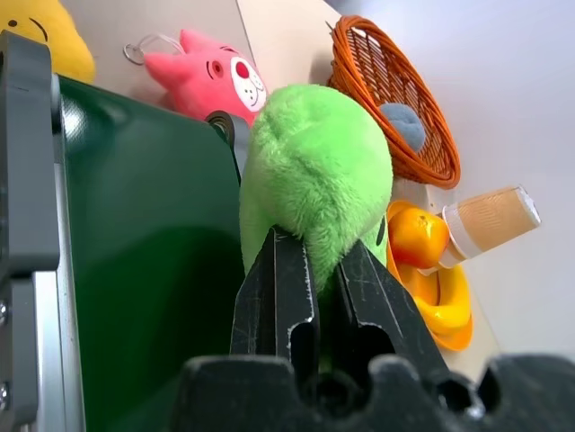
farther item, the spot at pixel column 226, row 24 vs the spot at pixel column 145, row 203: The spot at pixel column 226, row 24.
viewer distance to the spot at pixel column 526, row 348: 52cm.
the spot at pixel column 76, row 102 compared to the spot at pixel column 253, row 23, nearer: The spot at pixel column 76, row 102.
d(the spot at pixel column 76, row 102, the spot at pixel column 226, row 24): 30cm.
the spot at pixel column 46, row 67 or the spot at pixel column 541, row 62 in front: The spot at pixel column 46, row 67.
